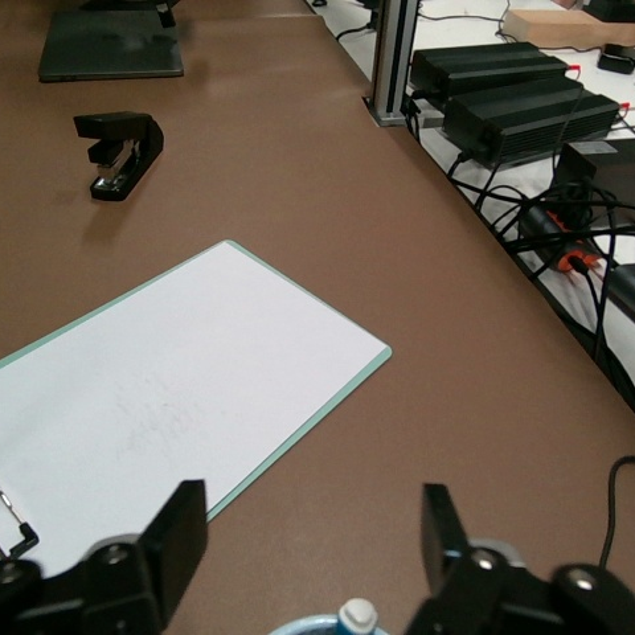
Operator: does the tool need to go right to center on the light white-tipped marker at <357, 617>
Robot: Yes
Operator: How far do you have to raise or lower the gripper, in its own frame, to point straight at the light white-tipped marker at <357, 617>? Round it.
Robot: 0.06 metres down
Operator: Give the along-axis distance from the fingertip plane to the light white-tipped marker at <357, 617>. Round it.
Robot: Approx. 0.03 metres
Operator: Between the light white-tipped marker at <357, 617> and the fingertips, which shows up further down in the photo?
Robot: The light white-tipped marker at <357, 617>
